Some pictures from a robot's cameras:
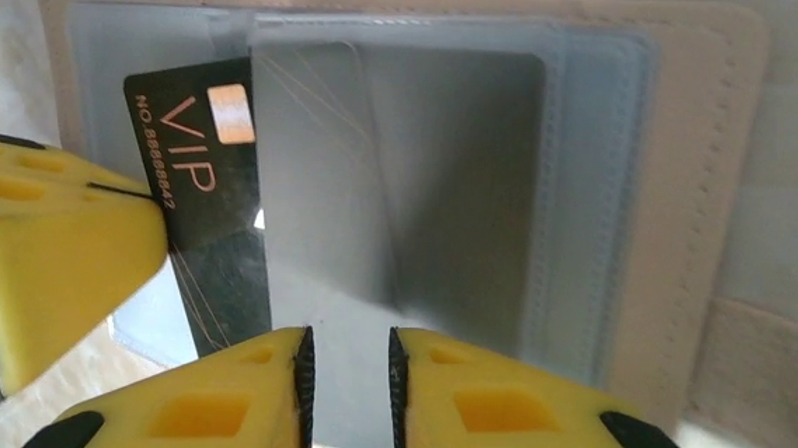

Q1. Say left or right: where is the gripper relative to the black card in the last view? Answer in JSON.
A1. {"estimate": "right"}

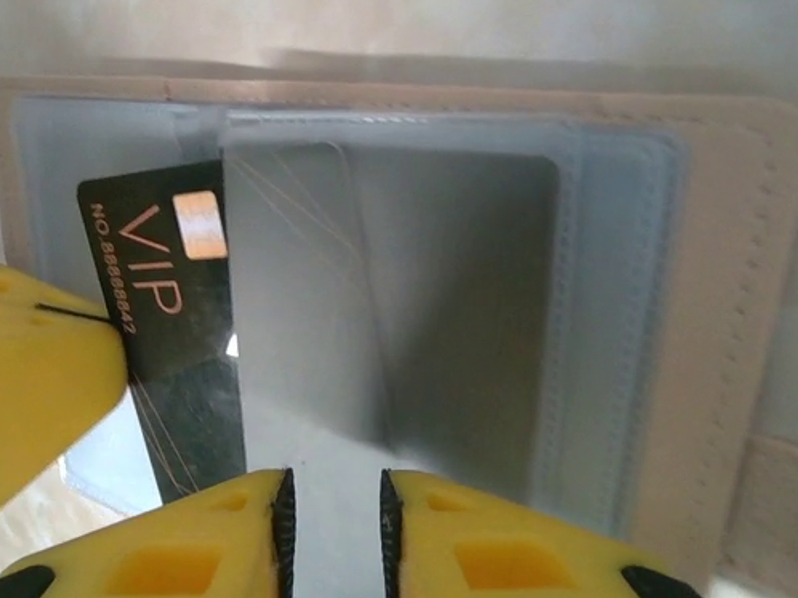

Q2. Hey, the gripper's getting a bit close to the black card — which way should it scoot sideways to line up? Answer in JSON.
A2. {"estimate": "left"}

